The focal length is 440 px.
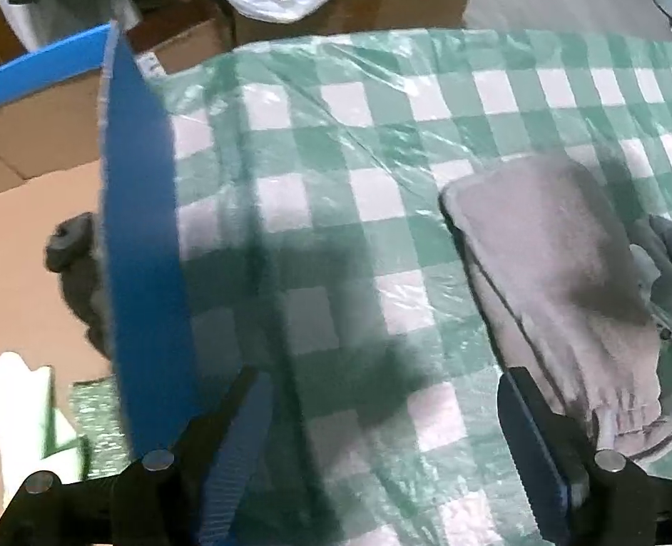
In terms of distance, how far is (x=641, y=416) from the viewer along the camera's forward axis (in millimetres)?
180

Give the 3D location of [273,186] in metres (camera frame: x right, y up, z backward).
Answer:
(-0.037, 0.051, -0.253)

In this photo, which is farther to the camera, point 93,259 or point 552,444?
point 93,259

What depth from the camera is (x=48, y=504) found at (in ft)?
0.203

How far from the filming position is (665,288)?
236 millimetres

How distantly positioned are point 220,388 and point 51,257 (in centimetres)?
12.0

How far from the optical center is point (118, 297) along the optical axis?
0.141 meters

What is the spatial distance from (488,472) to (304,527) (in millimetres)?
110

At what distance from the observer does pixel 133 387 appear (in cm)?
13.8

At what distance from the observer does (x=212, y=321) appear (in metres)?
0.240

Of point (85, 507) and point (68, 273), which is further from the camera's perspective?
point (68, 273)

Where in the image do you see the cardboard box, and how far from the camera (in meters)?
(143,235), 0.184 meters

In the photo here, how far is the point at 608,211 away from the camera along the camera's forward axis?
243 mm

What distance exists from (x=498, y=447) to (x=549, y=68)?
29.0cm

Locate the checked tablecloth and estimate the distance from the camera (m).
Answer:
[357, 150], 0.272 m

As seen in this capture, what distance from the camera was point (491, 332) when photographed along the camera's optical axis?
25.3 centimetres

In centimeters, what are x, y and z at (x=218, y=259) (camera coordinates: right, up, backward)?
(-6.8, 0.7, -24.6)

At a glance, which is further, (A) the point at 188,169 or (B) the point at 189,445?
(A) the point at 188,169

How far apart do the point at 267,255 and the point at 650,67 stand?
393 millimetres
